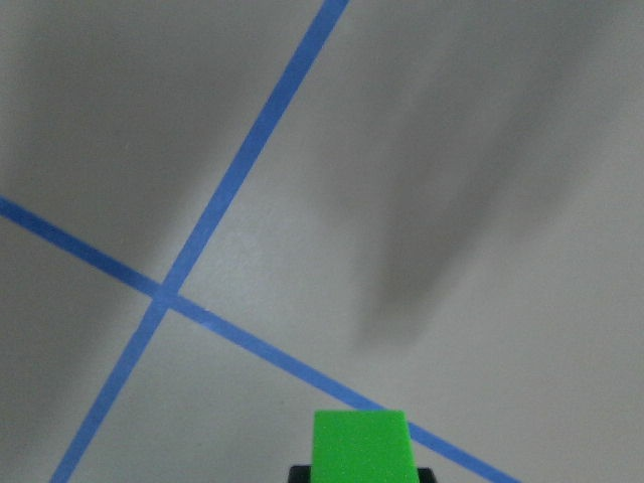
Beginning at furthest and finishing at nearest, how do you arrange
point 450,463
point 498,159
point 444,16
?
point 450,463
point 498,159
point 444,16

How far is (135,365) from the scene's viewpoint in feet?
0.93

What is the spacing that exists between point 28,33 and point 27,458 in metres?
0.26

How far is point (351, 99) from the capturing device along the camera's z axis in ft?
0.79

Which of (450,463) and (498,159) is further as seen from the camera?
(450,463)

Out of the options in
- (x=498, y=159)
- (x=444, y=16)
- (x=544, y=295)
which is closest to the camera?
(x=444, y=16)

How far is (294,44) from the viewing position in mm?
231

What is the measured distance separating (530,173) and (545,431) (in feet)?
0.56

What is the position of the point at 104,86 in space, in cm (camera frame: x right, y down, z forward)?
(-11.1, -7.8, 23.6)

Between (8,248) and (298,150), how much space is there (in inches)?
6.78

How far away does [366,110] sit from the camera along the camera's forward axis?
9.49 inches

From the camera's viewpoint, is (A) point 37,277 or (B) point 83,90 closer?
(B) point 83,90

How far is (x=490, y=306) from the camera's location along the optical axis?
276 millimetres

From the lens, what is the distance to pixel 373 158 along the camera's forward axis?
249mm

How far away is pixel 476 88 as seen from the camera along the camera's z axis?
0.24 m

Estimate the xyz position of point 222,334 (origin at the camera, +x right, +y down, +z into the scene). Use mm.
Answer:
(-60, 57, 278)

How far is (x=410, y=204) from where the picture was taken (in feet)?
0.84

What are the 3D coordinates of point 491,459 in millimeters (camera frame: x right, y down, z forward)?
(111, 145, 306)

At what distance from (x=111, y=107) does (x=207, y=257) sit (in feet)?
0.30

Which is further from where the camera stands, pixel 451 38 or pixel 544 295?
pixel 544 295

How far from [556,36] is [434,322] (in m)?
0.17

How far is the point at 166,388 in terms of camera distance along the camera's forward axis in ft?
0.95

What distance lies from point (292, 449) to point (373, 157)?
19.5 cm
